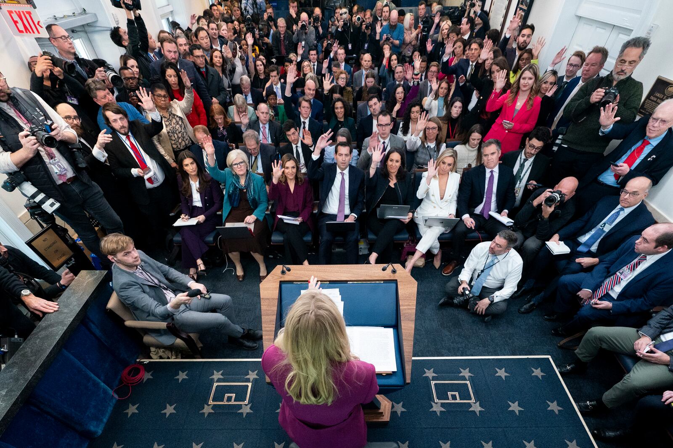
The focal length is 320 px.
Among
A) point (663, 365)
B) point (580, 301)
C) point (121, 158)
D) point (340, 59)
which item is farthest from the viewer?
point (340, 59)

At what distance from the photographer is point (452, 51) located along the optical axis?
5.97 metres

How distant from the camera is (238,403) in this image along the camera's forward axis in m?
2.54

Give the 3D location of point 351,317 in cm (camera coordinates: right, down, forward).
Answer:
(10, 60, 202)

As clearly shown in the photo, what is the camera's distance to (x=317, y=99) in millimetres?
5469

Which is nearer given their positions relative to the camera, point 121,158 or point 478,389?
point 478,389

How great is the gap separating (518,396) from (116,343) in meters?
3.33

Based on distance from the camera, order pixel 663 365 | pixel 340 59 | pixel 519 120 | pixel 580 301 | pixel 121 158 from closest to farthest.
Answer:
1. pixel 663 365
2. pixel 580 301
3. pixel 121 158
4. pixel 519 120
5. pixel 340 59

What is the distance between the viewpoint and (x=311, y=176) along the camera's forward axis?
12.6ft

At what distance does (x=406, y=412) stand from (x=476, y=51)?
5.69m

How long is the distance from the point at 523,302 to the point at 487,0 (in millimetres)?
9309

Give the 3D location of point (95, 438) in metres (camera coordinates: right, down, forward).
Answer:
(-1.80, 1.60, 2.35)

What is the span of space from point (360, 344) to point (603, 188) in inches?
131

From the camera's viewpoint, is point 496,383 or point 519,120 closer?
point 496,383

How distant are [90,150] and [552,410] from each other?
4.77m

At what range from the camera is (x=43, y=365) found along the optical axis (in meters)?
1.96

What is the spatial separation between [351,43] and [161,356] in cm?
887

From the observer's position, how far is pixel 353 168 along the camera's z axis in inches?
147

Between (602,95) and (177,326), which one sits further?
(602,95)

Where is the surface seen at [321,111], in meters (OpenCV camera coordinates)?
(-0.24, -1.82, 5.09)

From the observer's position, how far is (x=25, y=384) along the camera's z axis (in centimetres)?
182

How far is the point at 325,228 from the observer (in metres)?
3.69

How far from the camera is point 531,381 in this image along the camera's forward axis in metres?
2.65
